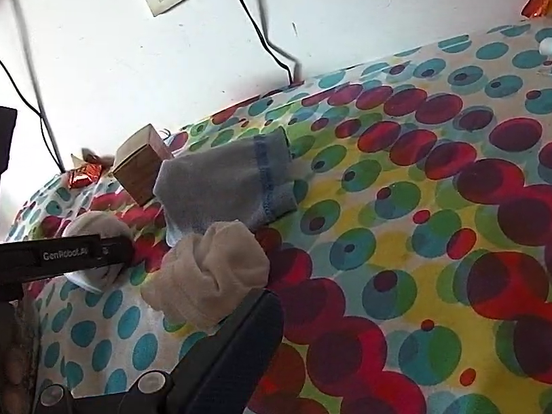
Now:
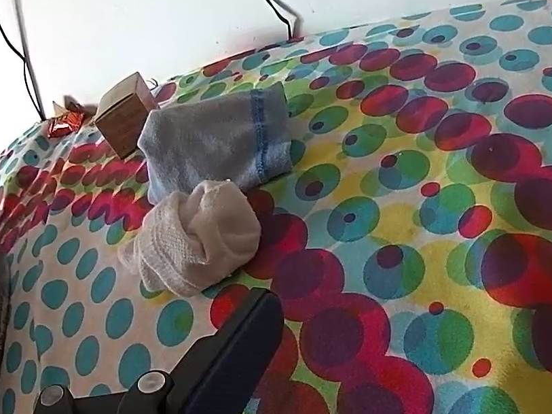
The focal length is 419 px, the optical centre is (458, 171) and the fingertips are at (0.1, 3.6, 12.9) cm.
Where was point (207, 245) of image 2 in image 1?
[220, 279]
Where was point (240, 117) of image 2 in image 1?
[244, 162]
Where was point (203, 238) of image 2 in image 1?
[216, 274]
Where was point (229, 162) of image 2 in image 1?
[237, 204]
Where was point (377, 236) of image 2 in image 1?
[374, 263]
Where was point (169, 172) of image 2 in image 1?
[183, 216]
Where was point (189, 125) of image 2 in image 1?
[198, 172]
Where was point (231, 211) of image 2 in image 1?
[240, 247]
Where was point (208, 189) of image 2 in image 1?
[219, 229]
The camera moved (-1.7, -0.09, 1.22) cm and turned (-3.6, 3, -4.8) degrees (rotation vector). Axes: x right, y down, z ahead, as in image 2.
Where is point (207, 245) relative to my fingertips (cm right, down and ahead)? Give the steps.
In image 1: (220, 279)
Lens distortion: too large to triangulate
Depth by eye: about 14.6 cm
Right of the camera: about -10.1 cm
Down from the camera: about 3.0 cm
From the fingertips = (right, down, depth) - fingertips = (-10.1, 3.0, 14.6) - (0.1, 3.6, 12.9) = (-10.2, -0.6, 1.7) cm
Between the fingers? no
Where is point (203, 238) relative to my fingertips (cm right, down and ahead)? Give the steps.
In image 1: (216, 274)
Lens distortion: too large to triangulate
Depth by eye: about 14.6 cm
Right of the camera: about -10.4 cm
Down from the camera: about 2.7 cm
From the fingertips = (right, down, depth) - fingertips = (-10.4, 2.7, 14.6) - (0.1, 3.6, 12.9) = (-10.5, -0.9, 1.7) cm
Between the fingers? no
